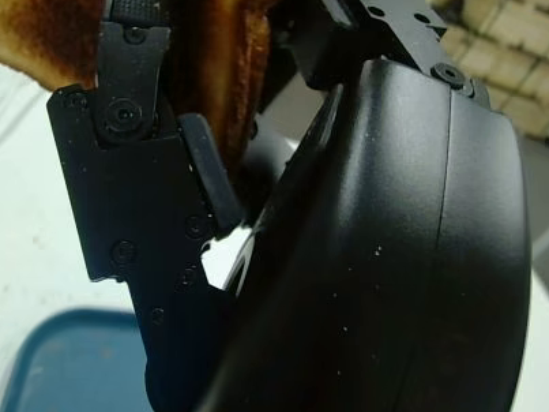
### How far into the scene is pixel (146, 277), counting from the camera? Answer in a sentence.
In camera coordinates, pixel (146, 277) has a depth of 70 millimetres.

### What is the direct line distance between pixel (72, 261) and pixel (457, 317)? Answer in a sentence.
The segment joining pixel (72, 261) and pixel (457, 317) has a length of 292 millimetres.

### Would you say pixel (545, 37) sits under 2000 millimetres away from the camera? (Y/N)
N.

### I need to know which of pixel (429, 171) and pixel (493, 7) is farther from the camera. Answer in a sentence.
Comparing pixel (493, 7) and pixel (429, 171), the more distant object is pixel (493, 7).

